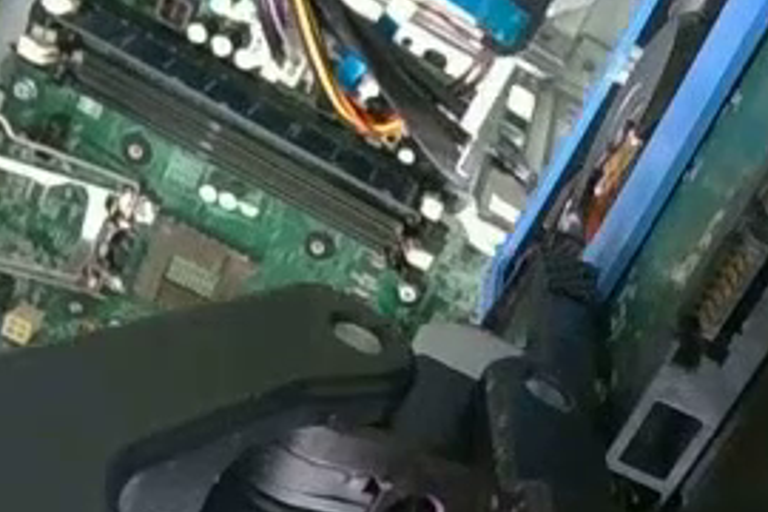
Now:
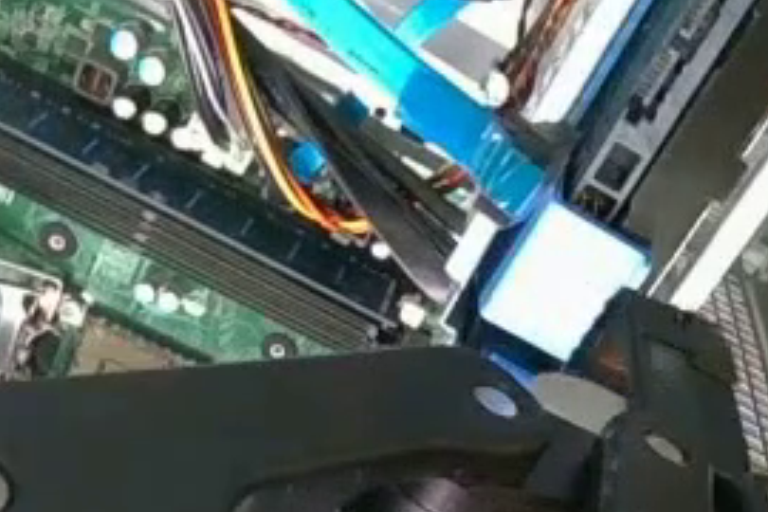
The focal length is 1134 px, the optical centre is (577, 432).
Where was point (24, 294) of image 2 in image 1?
[107, 195]
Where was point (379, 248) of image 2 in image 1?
[405, 152]
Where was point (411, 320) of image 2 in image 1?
[431, 213]
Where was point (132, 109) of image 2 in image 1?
[203, 34]
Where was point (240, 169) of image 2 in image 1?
[292, 82]
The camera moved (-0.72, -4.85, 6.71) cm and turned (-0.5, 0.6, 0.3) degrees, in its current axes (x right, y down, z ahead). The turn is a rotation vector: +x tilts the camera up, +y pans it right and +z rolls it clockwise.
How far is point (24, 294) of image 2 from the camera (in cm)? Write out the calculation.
Match in image 1: (107, 195)
Lens distortion: small
Without the rotation = (107, 195) rotated by (0.5, -0.6, -0.3) degrees = (91, 186)
Shift in y = 186 - 294 = -108 px
Pixels from centre = 186 - 432 = -246 px
Depth = (focal length × move down - pixels from centre × move ahead) / shift = (1134 × (-4.85) - (-246) × 6.71) / (-108) = (-5499.9 - (-1650.66)) / (-108) = -3849.24 / (-108) = 35.6 cm
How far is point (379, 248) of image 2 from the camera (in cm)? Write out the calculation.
Match in image 1: (405, 152)
Lens distortion: small
Without the rotation = (405, 152) rotated by (0.5, -0.6, -0.3) degrees = (391, 142)
Shift in y = 142 - 248 = -106 px
Pixels from centre = 142 - 432 = -290 px
Depth = (focal length × move down - pixels from centre × move ahead) / shift = (1134 × (-4.85) - (-290) × 6.71) / (-106) = (-5499.9 - (-1945.9)) / (-106) = -3554 / (-106) = 33.5 cm
